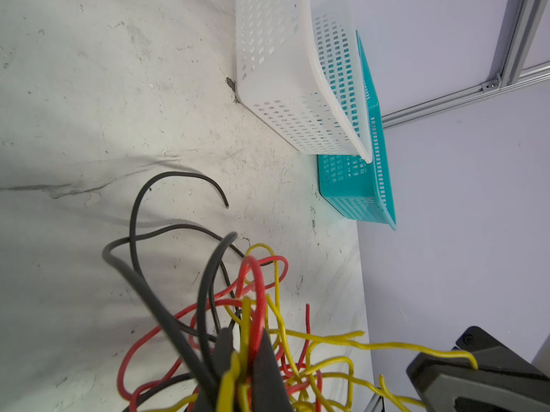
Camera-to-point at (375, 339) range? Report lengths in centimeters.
Around 73.7 cm
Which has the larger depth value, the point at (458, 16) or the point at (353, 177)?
The point at (458, 16)
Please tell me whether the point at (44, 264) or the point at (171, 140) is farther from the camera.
The point at (171, 140)
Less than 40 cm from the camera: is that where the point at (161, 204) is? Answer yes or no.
Yes
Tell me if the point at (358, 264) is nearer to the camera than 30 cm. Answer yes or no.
No
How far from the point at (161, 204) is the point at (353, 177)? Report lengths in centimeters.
Around 35.5 cm
